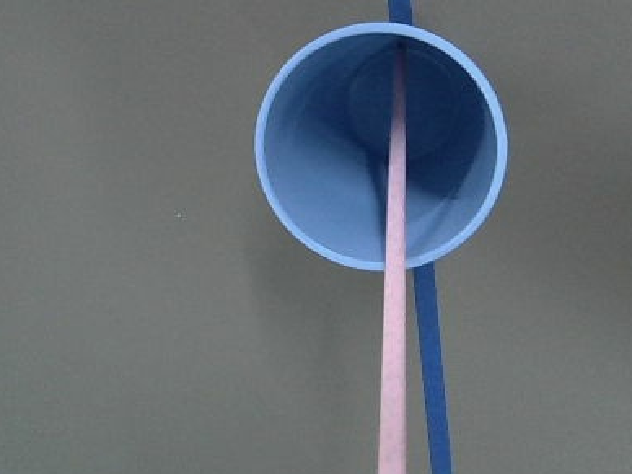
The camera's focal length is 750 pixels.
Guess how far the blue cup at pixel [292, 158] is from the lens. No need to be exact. about 270 millimeters
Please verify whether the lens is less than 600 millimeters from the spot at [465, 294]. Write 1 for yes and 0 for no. 1
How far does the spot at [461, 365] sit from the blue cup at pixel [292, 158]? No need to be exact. about 151 millimeters
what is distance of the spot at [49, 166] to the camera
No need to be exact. about 373 millimeters
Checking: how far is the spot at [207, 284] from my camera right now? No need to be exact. about 376 millimeters
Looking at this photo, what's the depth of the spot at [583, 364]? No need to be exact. about 353 millimeters
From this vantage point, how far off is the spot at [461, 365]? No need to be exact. about 364 millimeters
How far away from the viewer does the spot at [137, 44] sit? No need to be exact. about 346 millimeters
